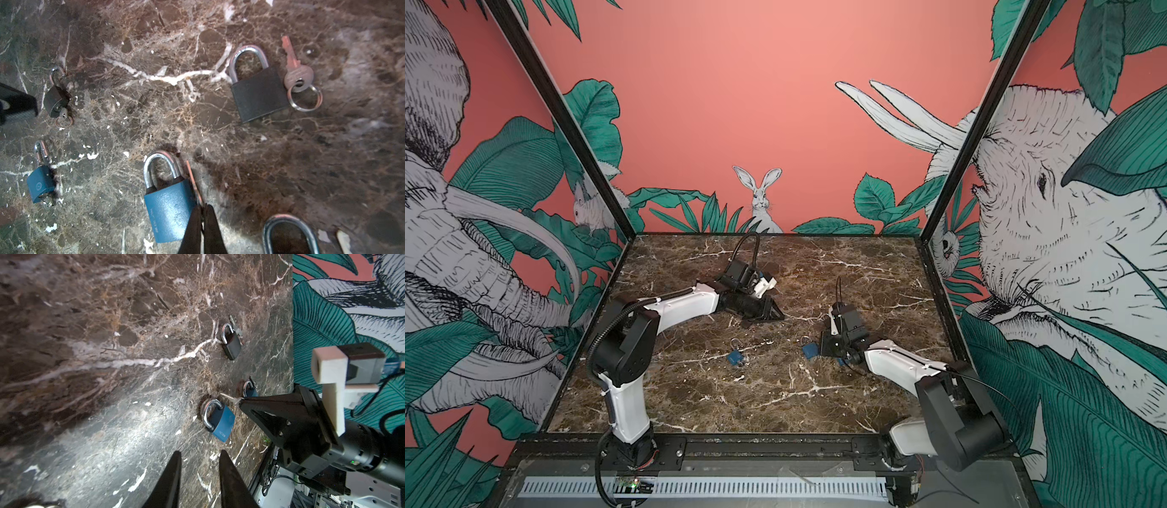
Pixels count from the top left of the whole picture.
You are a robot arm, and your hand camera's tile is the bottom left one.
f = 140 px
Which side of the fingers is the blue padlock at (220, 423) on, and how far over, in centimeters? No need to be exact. right 3 centimeters
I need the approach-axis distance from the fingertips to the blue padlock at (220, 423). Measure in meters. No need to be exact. 0.09 meters
